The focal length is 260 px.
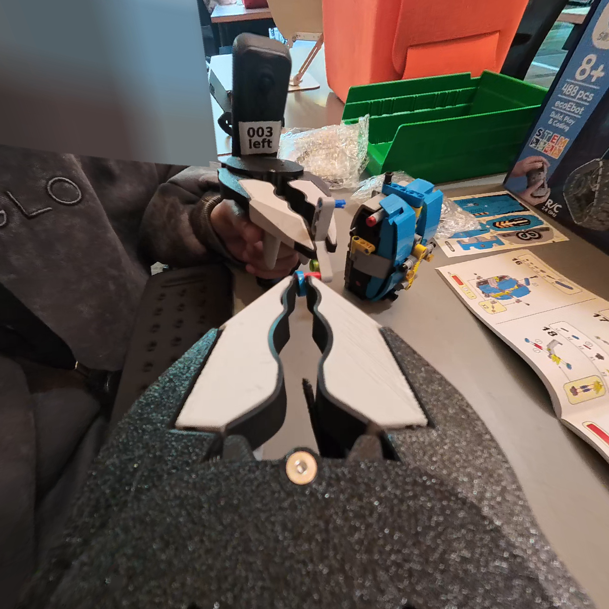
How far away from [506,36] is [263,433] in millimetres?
787

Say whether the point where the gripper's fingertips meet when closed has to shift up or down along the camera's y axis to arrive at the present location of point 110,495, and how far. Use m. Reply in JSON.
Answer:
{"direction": "down", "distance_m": 0.053}

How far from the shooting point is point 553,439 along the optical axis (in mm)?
200

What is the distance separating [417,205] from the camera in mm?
206

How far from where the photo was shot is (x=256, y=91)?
20.9 cm

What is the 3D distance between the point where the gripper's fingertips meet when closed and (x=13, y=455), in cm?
20.9

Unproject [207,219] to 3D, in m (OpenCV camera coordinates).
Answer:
(-0.110, -0.096, 0.289)

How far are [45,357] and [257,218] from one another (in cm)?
19.1

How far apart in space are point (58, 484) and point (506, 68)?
1.405m

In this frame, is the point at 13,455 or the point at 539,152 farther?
the point at 539,152

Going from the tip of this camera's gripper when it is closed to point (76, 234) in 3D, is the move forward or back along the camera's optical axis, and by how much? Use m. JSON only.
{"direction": "forward", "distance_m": 0.079}

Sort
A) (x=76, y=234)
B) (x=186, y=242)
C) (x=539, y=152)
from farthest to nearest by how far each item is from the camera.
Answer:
1. (x=539, y=152)
2. (x=186, y=242)
3. (x=76, y=234)

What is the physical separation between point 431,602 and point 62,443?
276 mm

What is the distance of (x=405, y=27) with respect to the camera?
0.432 metres

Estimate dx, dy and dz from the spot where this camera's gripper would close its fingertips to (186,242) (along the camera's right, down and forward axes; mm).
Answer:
(-143, -61, 159)

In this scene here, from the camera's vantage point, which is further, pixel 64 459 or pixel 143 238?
pixel 143 238

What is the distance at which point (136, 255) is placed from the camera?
1.104ft

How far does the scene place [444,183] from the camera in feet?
1.460

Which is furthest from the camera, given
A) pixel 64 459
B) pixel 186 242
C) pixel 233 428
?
pixel 186 242

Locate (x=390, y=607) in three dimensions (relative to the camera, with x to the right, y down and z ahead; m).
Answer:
(0.012, 0.043, 0.036)

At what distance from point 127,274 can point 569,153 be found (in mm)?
558

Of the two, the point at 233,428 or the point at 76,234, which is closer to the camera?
the point at 233,428

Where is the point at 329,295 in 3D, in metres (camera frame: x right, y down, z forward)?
(0.011, -0.004, 0.114)

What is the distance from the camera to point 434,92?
0.502m

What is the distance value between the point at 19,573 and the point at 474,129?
2.050 feet

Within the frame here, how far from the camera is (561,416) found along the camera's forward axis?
0.677 ft

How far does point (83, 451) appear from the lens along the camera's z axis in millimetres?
216
